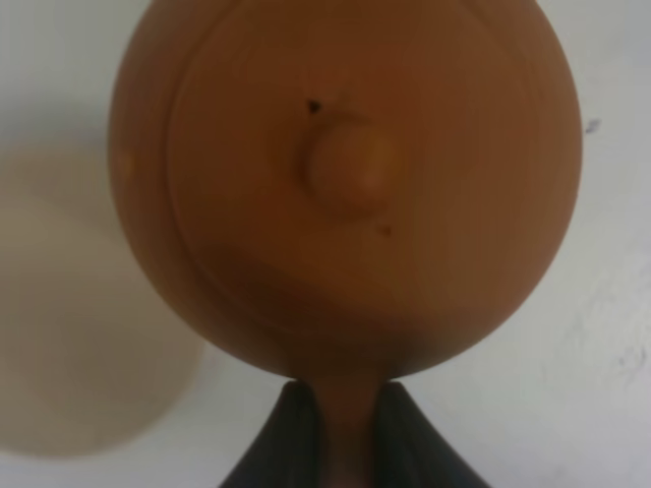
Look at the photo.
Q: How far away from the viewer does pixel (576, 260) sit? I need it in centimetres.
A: 24.3
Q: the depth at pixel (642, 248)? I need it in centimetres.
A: 24.1
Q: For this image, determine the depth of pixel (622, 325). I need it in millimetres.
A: 251
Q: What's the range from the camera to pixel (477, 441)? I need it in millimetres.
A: 268
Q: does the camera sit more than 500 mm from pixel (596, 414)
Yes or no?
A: no
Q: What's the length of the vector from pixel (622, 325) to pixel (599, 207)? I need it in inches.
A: 2.0
